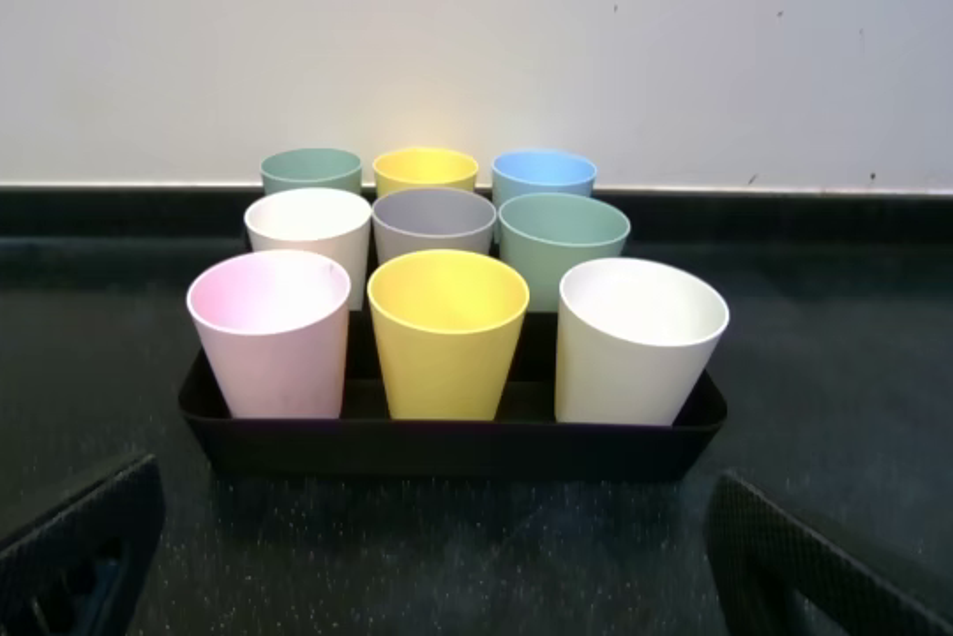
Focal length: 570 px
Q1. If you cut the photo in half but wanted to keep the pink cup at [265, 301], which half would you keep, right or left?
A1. left

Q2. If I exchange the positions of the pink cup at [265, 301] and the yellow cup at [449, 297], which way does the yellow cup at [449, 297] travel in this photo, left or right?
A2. left

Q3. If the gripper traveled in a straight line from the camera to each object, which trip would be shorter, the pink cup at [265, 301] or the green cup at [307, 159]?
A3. the pink cup

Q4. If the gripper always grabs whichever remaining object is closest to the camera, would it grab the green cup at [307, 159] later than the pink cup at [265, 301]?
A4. yes

